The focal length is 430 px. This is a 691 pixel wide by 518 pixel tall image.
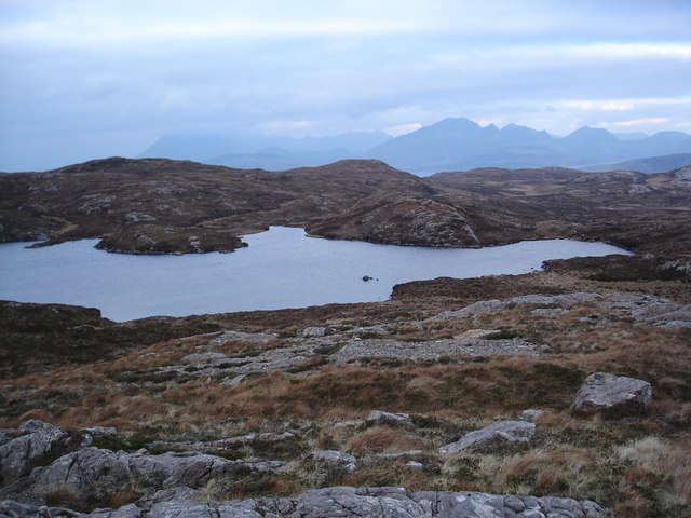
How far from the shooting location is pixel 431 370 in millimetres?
24000

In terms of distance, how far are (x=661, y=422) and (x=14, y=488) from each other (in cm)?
2070

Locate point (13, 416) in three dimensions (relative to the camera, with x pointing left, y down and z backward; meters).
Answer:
(19.14, 9.06, -24.62)

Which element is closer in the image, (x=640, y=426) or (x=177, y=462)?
(x=177, y=462)

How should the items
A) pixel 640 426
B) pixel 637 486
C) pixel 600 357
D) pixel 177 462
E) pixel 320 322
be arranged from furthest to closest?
pixel 320 322 → pixel 600 357 → pixel 640 426 → pixel 177 462 → pixel 637 486

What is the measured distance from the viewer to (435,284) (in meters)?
78.6

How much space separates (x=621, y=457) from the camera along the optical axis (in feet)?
38.8

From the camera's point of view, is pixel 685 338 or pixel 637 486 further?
pixel 685 338

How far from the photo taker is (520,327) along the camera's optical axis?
3450cm

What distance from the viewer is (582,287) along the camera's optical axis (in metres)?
66.3

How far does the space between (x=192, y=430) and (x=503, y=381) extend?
14916 millimetres

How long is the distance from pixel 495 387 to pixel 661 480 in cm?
1098

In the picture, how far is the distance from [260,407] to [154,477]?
884cm

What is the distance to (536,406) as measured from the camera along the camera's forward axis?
19.2 m

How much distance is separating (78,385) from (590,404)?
103 ft

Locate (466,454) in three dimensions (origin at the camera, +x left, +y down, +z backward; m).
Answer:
(-3.58, 5.78, -12.59)

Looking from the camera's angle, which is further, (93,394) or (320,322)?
(320,322)

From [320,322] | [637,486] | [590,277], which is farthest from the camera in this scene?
[590,277]

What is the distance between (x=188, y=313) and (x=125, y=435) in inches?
2230

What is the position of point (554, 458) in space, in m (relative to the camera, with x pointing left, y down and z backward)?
(-5.58, 5.32, -11.41)

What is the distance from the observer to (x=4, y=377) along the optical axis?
36219 millimetres

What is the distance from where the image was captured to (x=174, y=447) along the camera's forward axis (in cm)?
1418

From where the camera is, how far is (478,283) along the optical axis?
77000 mm
